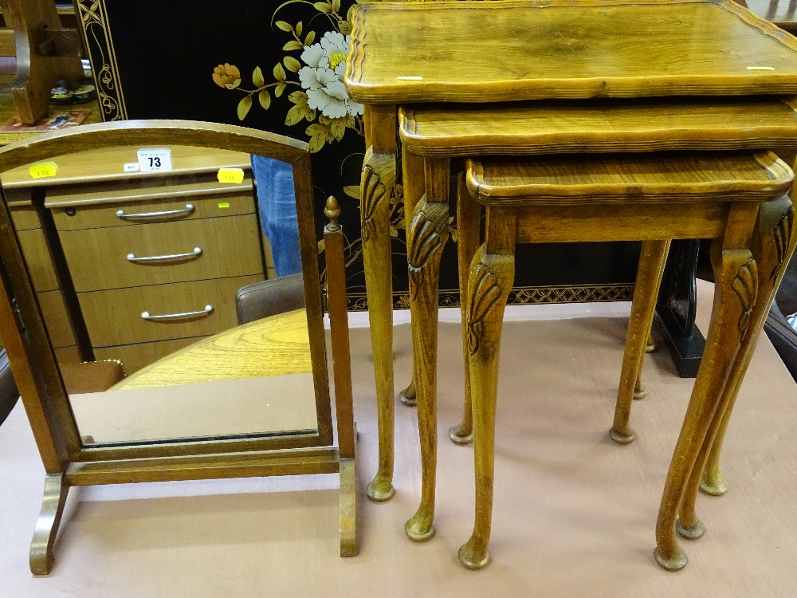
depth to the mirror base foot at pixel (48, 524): 1194 mm.
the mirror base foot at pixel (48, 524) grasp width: 24 mm.
